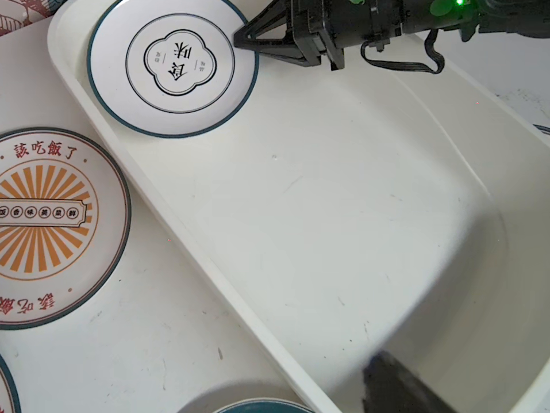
From the viewpoint of this photo, the spot at pixel (325,50) is 37.4 centimeters away.
Taking depth into account, the spot at pixel (393,404) and the spot at pixel (511,373) are 26.8 centimeters apart.
As the crow flies, the spot at pixel (543,375) to the spot at pixel (263,118) is 29.0 centimeters.
By my estimate, the spot at pixel (88,299) is 31.6 centimeters from the camera.
The spot at pixel (222,403) appears at a camera distance of 32.4 centimeters.
Of the spot at pixel (393,404) and the spot at pixel (511,373), the shallower in depth is the spot at pixel (393,404).
From where the picture was taken, the spot at pixel (263,118) is about 44.7 centimeters away.
The spot at pixel (88,299) lies at a distance from the spot at pixel (222,403) of about 13.2 centimeters.
